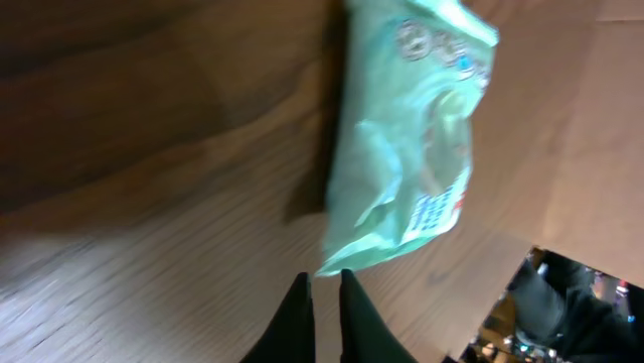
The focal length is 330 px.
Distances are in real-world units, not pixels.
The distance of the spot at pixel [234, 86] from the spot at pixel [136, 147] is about 36 mm.
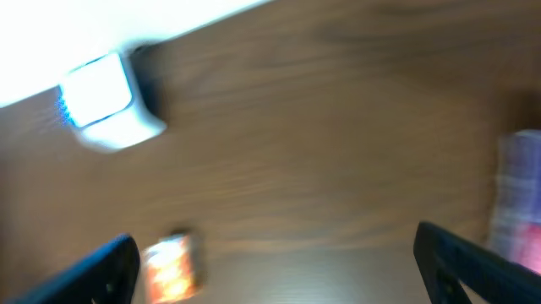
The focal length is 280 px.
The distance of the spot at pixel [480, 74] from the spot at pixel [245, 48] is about 284 mm.
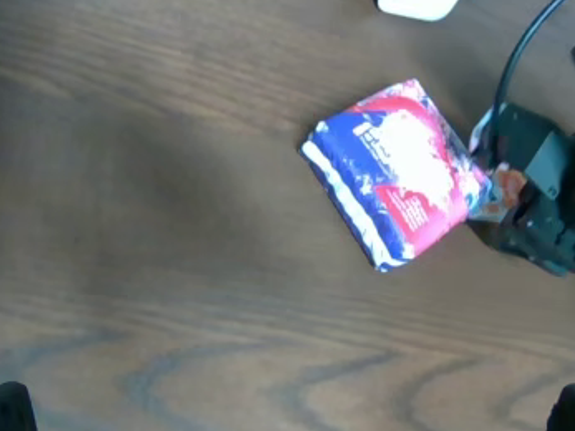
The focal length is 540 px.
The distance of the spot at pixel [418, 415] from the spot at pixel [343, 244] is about 151 mm.
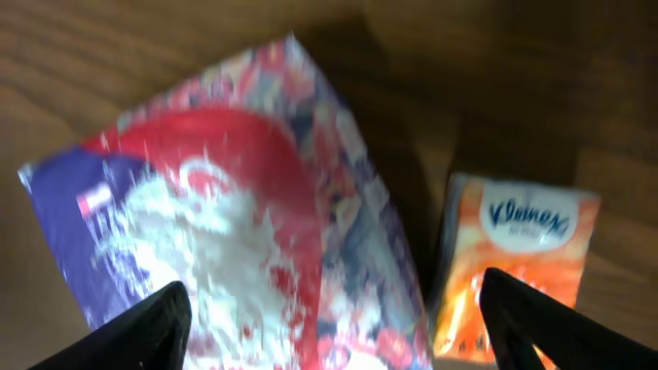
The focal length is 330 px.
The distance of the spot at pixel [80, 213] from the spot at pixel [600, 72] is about 209 mm.
